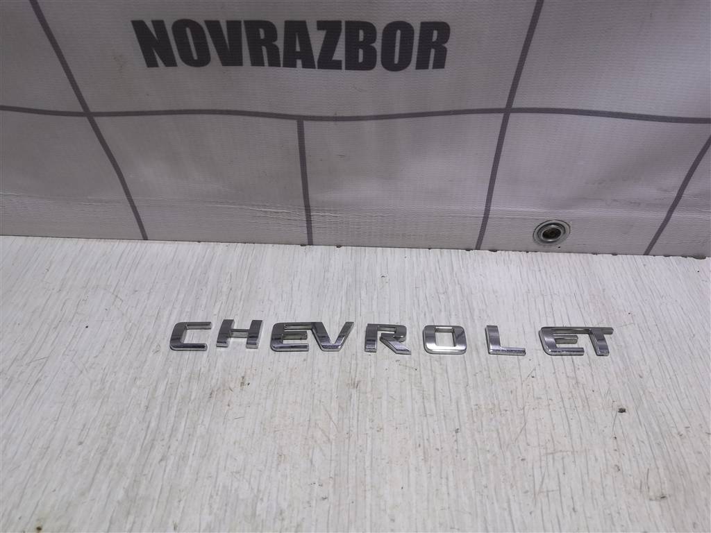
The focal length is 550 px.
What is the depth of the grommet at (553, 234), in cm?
37.8
